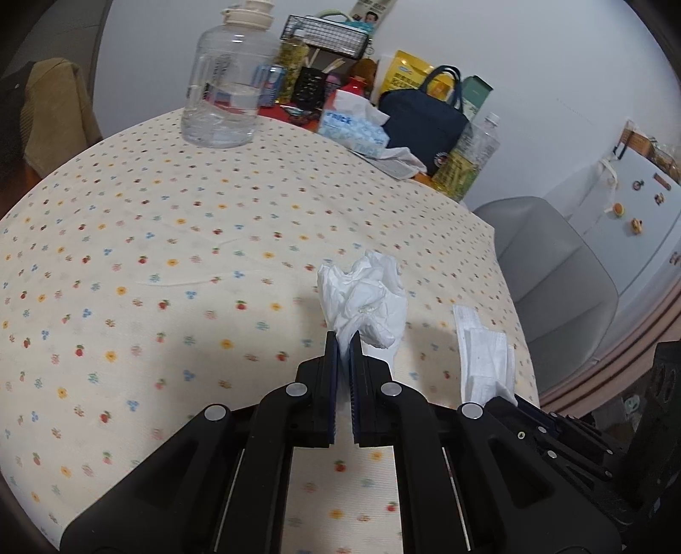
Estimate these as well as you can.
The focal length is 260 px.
Measured from the camera, the farther of the surface at (373, 333) and the surface at (200, 111) is the surface at (200, 111).
Comparing how far the surface at (448, 300) and the surface at (458, 363) are from the camera, the nearer is the surface at (458, 363).
Measured in 3D, the distance from the surface at (200, 111) to the surface at (448, 300) is 39.6 centimeters.
Of the pair the surface at (436, 401) and the surface at (559, 196), the one farther out is the surface at (559, 196).
By my estimate, the surface at (378, 269) is 16.6 centimeters from the camera.
